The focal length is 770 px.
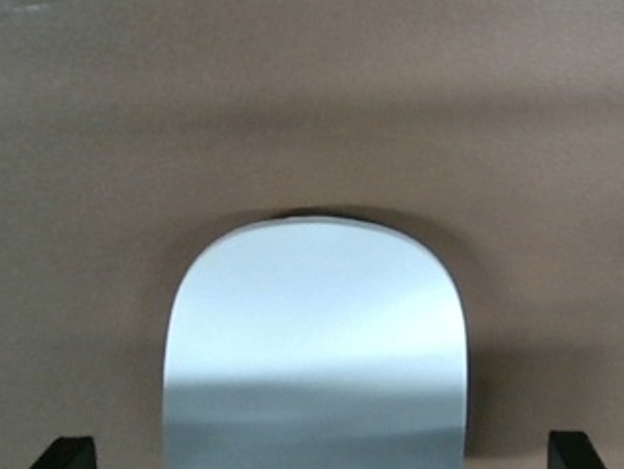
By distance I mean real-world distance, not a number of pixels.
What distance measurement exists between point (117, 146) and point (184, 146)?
1.3 centimetres

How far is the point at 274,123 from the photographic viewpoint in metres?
0.145

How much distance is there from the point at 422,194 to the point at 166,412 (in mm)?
65

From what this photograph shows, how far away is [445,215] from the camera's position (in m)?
0.151

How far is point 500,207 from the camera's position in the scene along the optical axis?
149mm

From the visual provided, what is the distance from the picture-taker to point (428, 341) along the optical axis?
0.485ft

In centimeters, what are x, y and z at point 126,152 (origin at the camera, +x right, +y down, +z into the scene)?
(-3.5, -1.6, 14.9)

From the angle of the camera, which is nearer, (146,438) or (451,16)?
(451,16)

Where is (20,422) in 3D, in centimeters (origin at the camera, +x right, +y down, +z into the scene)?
(-6.3, 4.0, 17.5)

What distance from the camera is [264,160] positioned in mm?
148

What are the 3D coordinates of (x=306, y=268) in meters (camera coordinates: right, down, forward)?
(-0.001, 0.006, 0.147)

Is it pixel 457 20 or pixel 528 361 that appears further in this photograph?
pixel 528 361

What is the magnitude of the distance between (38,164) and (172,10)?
0.133ft

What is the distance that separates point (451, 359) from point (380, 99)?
0.052 m

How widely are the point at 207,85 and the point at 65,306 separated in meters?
0.056

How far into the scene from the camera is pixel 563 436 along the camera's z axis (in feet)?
0.475

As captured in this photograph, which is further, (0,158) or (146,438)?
(146,438)

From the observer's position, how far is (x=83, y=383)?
17.1 centimetres

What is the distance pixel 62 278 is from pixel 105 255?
1.1 centimetres

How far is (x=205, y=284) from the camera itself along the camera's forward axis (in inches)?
5.85

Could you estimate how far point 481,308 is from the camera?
0.522 ft
